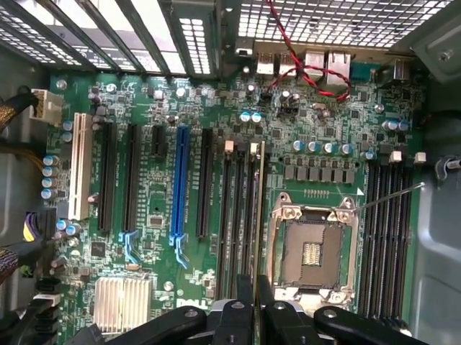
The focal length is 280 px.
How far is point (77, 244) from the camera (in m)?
0.240
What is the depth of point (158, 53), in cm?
19.5
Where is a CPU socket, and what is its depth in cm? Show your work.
Location: (313, 248)
Edges: (266, 250), (356, 256)
Size in the image = √((356 − 266)² + (256 − 250)²) = 90 px
Real size ≈ 7.8 cm
Depth = focal length × real size ÷ size in the image = 280 × 7.8 ÷ 90 = 24.3 cm
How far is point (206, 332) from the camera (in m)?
0.088
